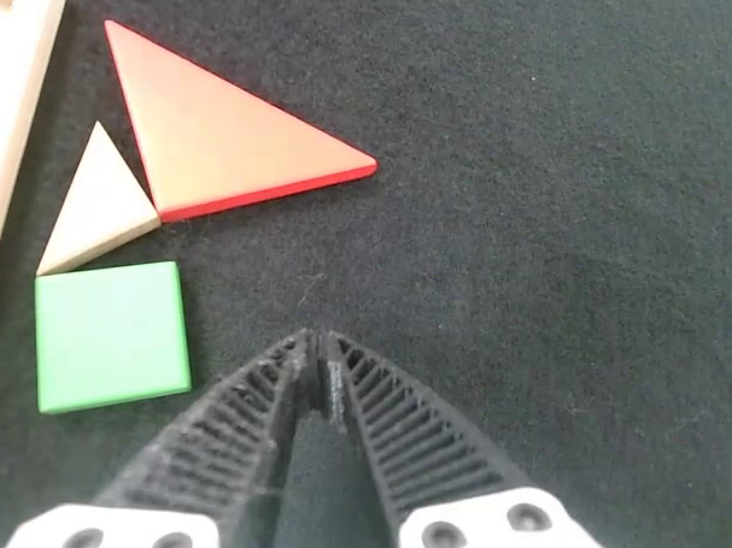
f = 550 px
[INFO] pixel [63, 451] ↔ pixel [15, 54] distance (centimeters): 11
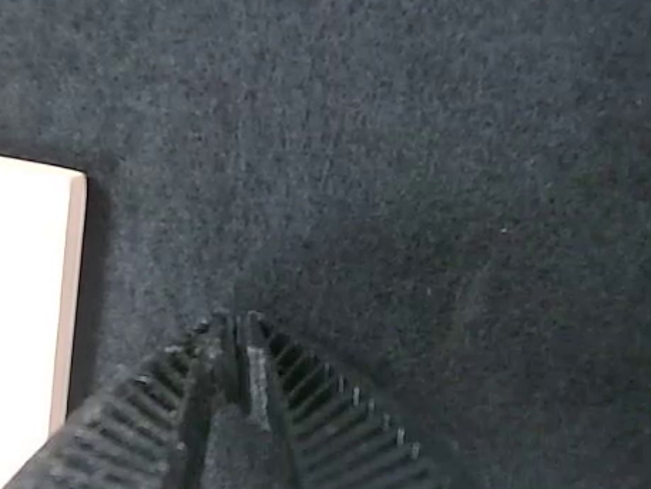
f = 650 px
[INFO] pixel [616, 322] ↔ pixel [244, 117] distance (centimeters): 8
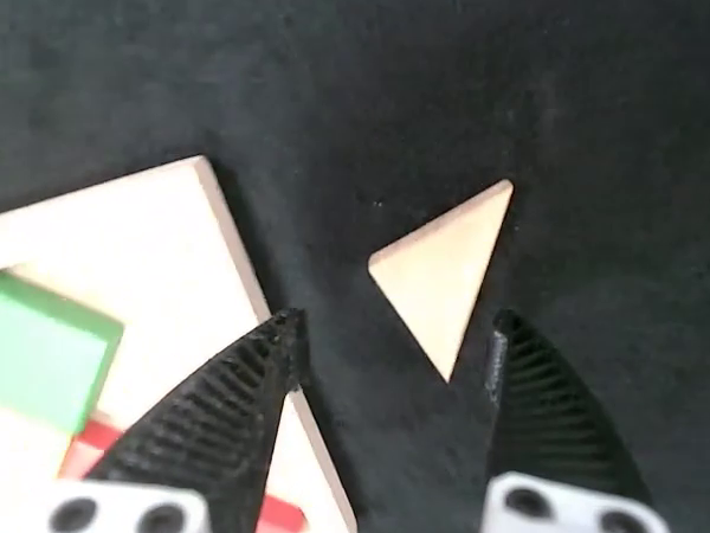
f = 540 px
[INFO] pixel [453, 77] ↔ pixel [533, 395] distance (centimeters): 6
